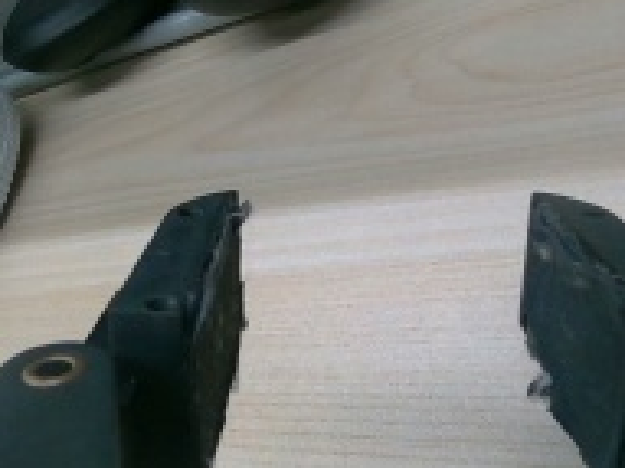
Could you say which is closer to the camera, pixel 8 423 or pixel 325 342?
pixel 8 423

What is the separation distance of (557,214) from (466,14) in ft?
0.41

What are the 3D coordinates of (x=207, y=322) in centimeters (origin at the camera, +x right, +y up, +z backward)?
(-1.2, -1.0, -8.1)

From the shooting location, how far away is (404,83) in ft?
0.64

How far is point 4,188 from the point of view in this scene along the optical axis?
10.88 inches

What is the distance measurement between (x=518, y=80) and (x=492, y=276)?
5.7 cm

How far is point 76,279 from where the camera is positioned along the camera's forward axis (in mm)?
221

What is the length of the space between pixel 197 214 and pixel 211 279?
1.6 centimetres

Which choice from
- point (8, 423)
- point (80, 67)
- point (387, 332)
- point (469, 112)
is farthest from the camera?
point (80, 67)

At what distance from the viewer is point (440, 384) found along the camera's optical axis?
13.3 centimetres

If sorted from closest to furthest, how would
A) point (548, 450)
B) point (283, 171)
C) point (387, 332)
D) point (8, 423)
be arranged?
1. point (8, 423)
2. point (548, 450)
3. point (387, 332)
4. point (283, 171)

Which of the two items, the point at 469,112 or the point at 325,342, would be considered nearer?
the point at 325,342

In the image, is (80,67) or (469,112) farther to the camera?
(80,67)

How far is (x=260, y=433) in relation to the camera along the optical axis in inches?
5.85

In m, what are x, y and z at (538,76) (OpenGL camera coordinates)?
(0.055, 0.038, -0.169)

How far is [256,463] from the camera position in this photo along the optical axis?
0.474ft

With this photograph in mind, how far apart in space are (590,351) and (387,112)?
0.12 metres

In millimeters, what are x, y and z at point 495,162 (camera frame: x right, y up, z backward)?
(41, 16, -159)

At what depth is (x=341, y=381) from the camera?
0.15 m

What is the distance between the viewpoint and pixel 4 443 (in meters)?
0.06

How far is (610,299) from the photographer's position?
7.4 cm

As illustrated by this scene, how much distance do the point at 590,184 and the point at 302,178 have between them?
7.8cm

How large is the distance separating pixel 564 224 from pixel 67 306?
6.58 inches
